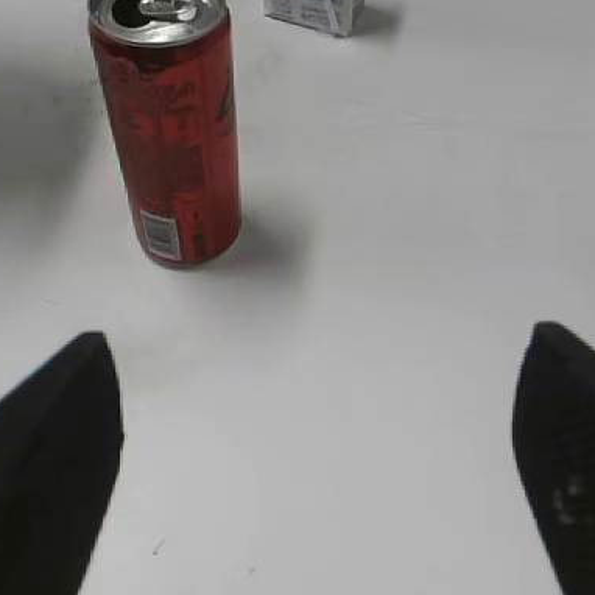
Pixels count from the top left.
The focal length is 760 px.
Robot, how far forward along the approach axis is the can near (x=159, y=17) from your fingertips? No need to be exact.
approximately 8 inches
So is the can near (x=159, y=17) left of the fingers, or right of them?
left
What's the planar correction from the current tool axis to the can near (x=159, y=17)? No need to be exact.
left: 2 inches, up: 1 inch
